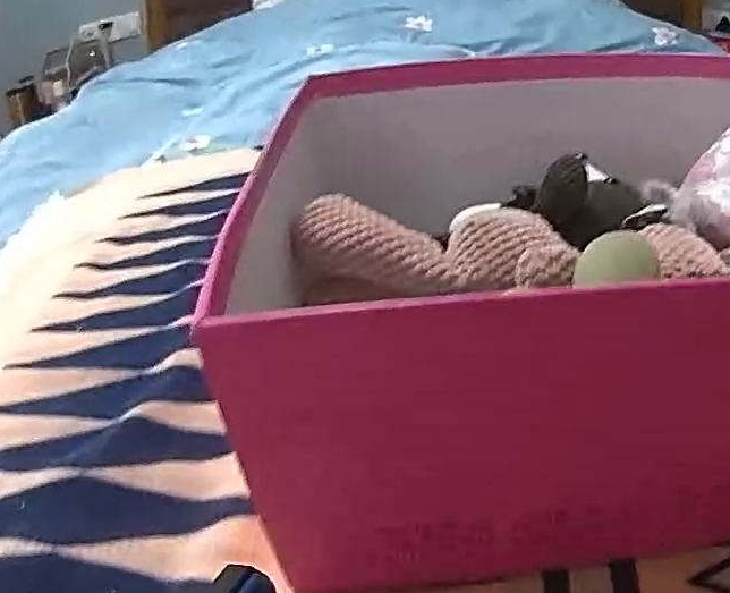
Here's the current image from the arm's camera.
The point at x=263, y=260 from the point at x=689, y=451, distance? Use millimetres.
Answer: That's roughly 154 mm.
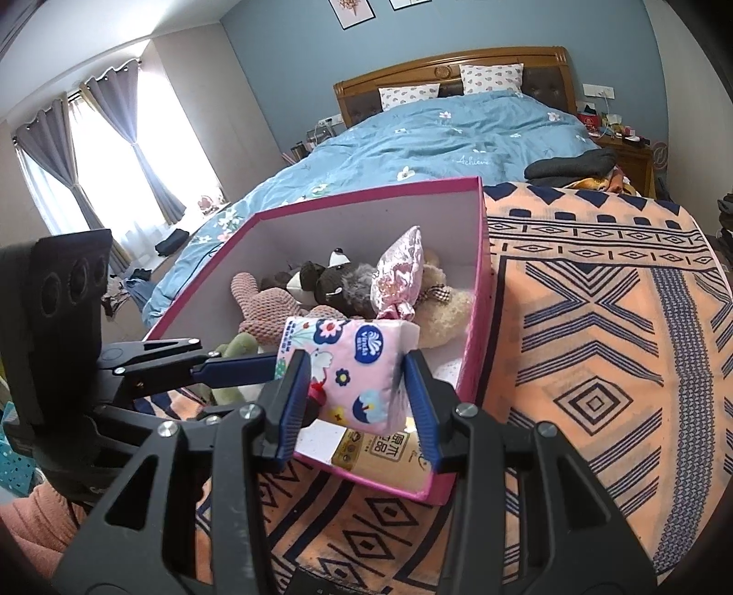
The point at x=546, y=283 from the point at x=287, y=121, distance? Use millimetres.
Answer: That's roughly 2770 mm.
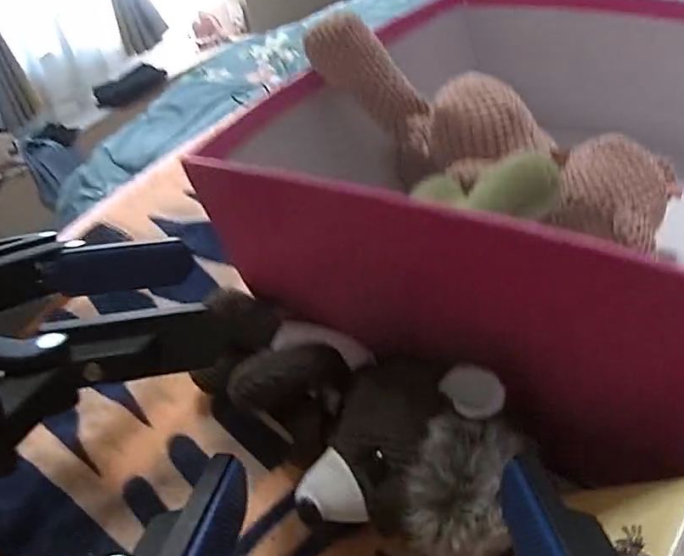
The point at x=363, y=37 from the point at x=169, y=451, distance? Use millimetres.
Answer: That's roughly 207 mm.
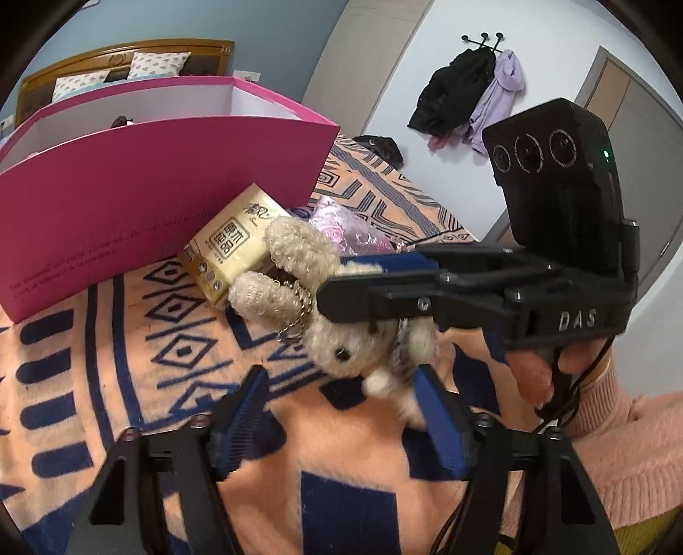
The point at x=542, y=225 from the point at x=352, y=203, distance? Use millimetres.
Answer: That's roughly 255 mm.
